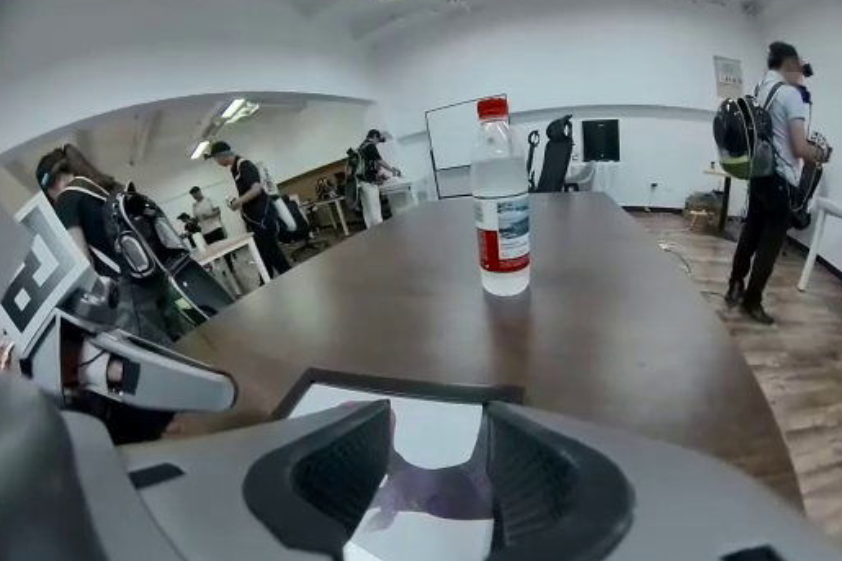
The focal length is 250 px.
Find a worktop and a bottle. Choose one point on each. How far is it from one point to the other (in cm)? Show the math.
Worktop: at (610, 314), depth: about 23.8 cm
Bottle: at (501, 224), depth: about 25.9 cm
Gap in the image plane: about 15.5 cm
Depth gap = 25.9 - 23.8 = 2.1 cm
Total distance = sqrt(gap in the image plane^2 + depth gap^2) = sqrt(15.5^2 + 2.1^2) = 15.6 cm
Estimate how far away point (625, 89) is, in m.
2.160
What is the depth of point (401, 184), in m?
3.572
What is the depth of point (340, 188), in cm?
396.3
